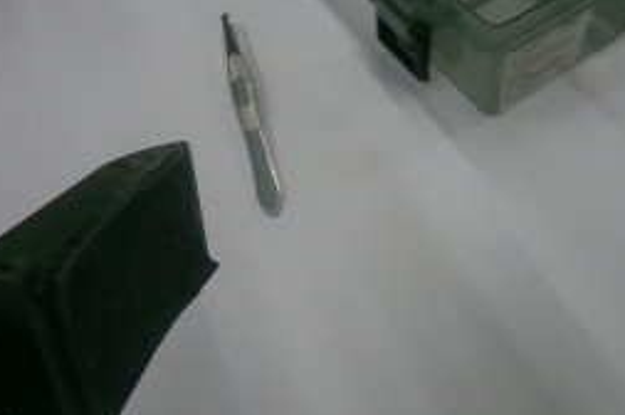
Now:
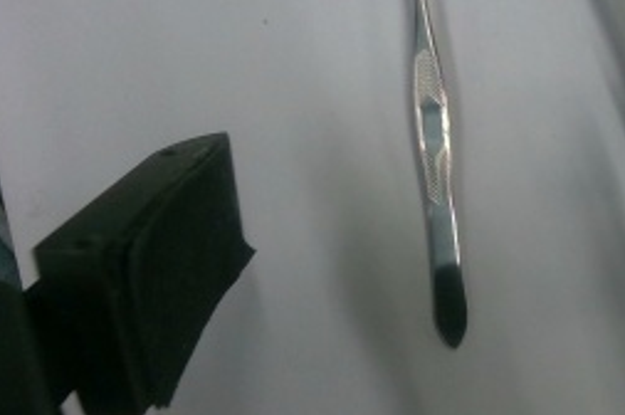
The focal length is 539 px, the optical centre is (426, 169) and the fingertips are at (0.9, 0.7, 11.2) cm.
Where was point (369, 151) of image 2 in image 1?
[208, 122]
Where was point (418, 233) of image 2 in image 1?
[242, 152]
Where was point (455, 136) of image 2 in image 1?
[260, 93]
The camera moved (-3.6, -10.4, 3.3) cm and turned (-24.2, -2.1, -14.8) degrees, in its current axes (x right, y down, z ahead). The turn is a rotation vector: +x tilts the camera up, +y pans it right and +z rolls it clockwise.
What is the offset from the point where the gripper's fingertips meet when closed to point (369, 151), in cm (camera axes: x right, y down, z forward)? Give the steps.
In image 1: (208, 122)
Lens distortion: small
With the camera's turn undone = (208, 122) rotated by (24.2, 2.1, 14.8) degrees = (251, -191)
Shift in y = -191 - 151 = -342 px
Pixels from centre = -191 - 169 = -360 px
Depth = (focal length · move down - pixels from centre · move ahead) / shift = (539 · (-10.4) - (-360) · 3.3) / (-342) = (-5605.6 - (-1188)) / (-342) = -4417.6 / (-342) = 12.9 cm
Right of the camera = (x - centre x) · depth / focal length = (369 - 426) · 12.9 / 539 = -1.4 cm
Down from the camera = (y - centre y) · depth / focal length = (151 - 169) · 12.9 / 539 = -0.4 cm
Offset = (right, down, depth) - fingertips = (-1.4, -0.4, 12.9) - (0.9, 0.7, 11.2) = (-2.3, -1.1, 1.7) cm
Between the fingers? no
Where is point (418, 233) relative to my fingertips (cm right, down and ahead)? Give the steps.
In image 1: (242, 152)
Lens distortion: small
With the camera's turn undone = (242, 152) rotated by (24.2, 2.1, 14.8) degrees = (285, -142)
Shift in y = -142 - 233 = -375 px
Pixels from centre = -142 - 169 = -311 px
Depth = (focal length · move down - pixels from centre · move ahead) / shift = (539 · (-10.4) - (-311) · 3.3) / (-375) = (-5605.6 - (-1026.3)) / (-375) = -4579.3 / (-375) = 12.2 cm
Right of the camera = (x - centre x) · depth / focal length = (418 - 426) · 12.2 / 539 = -0.2 cm
Down from the camera = (y - centre y) · depth / focal length = (233 - 169) · 12.2 / 539 = 1.4 cm
Offset = (right, down, depth) - fingertips = (-0.2, 1.4, 12.2) - (0.9, 0.7, 11.2) = (-1.1, 0.7, 1.0) cm
Between the fingers? maybe
